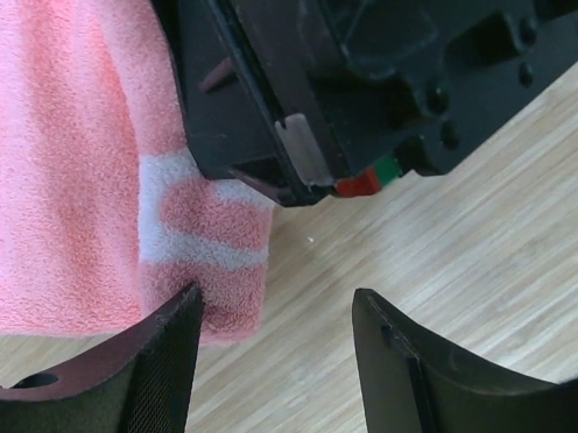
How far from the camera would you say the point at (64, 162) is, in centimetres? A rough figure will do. Its depth is about 15 cm.
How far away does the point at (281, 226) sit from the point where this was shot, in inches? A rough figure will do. 7 in.
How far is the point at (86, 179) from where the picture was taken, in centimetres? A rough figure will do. Approximately 15 cm.
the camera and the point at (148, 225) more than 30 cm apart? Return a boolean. false
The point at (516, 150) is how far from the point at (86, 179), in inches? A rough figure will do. I get 6 in.
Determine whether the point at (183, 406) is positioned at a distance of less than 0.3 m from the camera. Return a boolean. true
